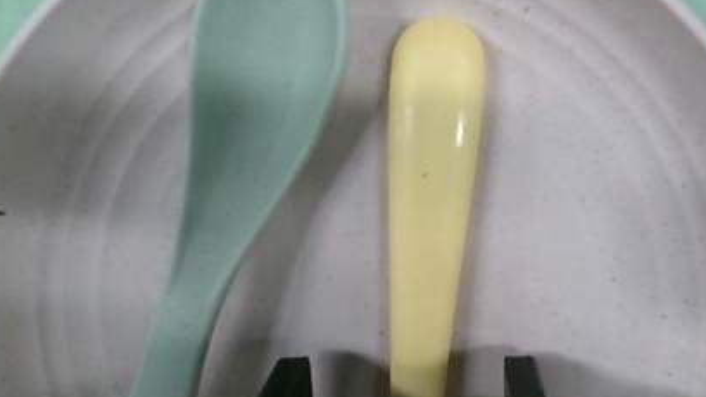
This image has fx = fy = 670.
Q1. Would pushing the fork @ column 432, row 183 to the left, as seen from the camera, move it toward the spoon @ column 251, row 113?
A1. yes

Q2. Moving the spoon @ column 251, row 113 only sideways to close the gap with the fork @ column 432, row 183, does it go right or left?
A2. right

